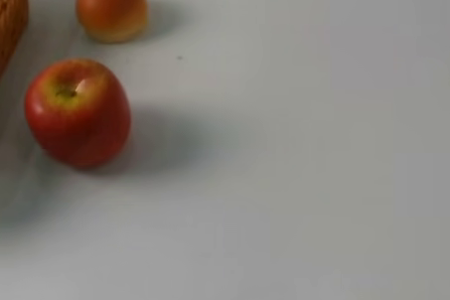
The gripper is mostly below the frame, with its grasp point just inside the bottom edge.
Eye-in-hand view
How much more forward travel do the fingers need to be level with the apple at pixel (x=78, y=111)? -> 31.2 cm.
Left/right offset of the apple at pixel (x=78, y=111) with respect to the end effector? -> Left: 9.2 cm.
